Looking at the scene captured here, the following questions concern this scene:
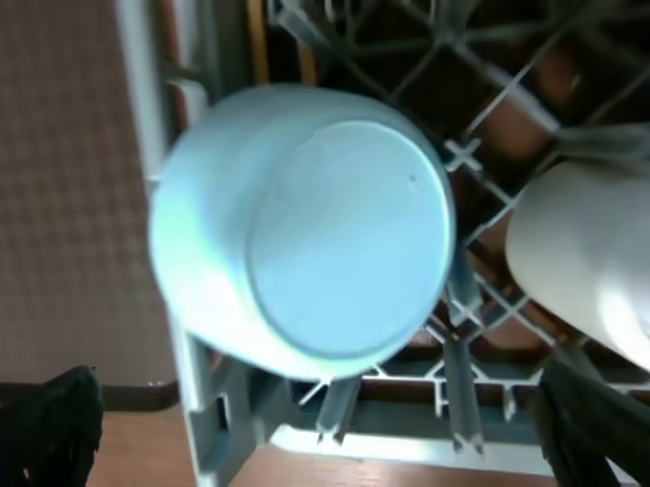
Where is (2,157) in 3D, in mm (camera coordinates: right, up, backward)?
(-219, 58, -288)

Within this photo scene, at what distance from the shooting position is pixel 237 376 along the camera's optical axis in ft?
0.651

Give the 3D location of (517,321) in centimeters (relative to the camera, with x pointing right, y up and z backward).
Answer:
(10.2, -4.1, -23.5)

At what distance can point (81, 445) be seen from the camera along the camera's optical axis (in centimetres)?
8.6

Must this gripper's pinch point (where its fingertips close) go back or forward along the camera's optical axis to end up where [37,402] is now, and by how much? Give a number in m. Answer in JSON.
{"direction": "back", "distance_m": 0.021}

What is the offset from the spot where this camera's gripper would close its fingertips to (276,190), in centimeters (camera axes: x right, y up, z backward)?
(-1.2, 5.1, -4.1)

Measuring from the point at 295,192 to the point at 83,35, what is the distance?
0.680 feet

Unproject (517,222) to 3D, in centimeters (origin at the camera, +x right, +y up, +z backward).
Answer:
(9.1, 1.0, -21.1)

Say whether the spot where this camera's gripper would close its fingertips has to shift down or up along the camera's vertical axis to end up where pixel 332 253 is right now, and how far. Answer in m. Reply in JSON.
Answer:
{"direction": "up", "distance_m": 0.031}

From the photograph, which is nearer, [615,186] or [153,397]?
[615,186]

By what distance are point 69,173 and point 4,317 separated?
0.134m

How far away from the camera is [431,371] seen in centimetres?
24.9

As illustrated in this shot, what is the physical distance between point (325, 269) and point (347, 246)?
1.1cm

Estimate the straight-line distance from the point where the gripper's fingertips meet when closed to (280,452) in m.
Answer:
0.231

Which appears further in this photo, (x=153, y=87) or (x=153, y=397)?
(x=153, y=397)

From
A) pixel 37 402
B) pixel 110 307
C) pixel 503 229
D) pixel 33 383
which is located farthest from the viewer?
pixel 33 383

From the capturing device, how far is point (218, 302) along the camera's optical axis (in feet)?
0.466

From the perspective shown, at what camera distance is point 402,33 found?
21.1 centimetres

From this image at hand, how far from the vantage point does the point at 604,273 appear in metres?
0.137

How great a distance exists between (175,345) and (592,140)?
0.657 feet

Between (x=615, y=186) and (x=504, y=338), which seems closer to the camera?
(x=615, y=186)

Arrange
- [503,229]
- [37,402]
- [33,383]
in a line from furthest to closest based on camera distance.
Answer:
[33,383], [503,229], [37,402]

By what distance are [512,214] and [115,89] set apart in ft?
0.769

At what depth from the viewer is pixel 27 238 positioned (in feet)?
0.983

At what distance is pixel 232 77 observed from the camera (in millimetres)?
195

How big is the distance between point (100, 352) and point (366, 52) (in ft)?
0.876

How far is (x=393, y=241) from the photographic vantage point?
6.06 inches
